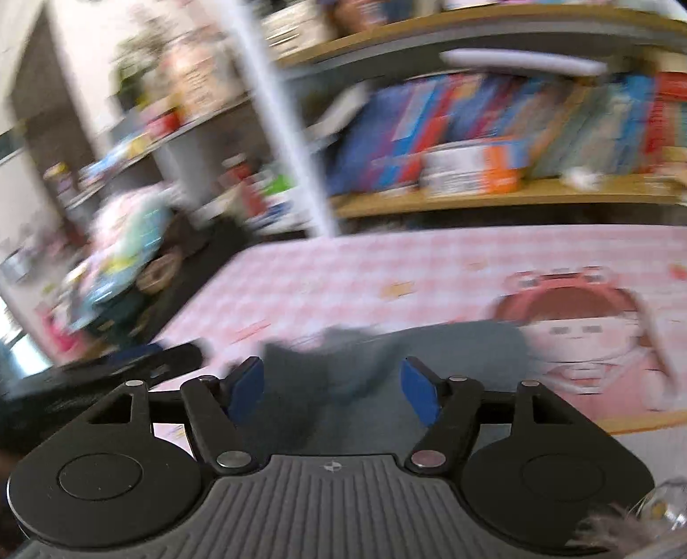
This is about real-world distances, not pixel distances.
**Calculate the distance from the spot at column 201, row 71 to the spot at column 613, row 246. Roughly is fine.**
Approximately 71 cm.

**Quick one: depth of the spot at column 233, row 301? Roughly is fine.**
That's 51 cm.

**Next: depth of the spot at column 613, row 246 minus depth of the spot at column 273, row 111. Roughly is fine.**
Looks like -15 cm.

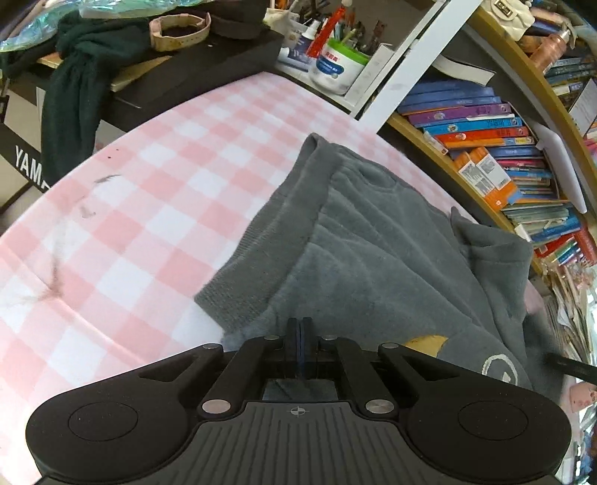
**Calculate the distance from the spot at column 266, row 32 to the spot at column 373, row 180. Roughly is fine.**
Approximately 34 cm.

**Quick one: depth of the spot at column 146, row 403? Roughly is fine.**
That's 5 cm.

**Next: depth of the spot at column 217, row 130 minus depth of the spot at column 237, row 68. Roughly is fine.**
Looks like -7 cm.

